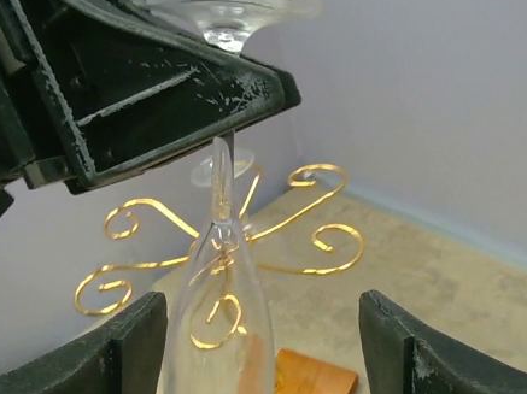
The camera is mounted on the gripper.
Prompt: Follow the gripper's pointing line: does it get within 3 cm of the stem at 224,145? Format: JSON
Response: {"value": true}

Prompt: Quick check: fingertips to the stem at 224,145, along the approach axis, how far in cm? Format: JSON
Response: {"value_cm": 6.3}

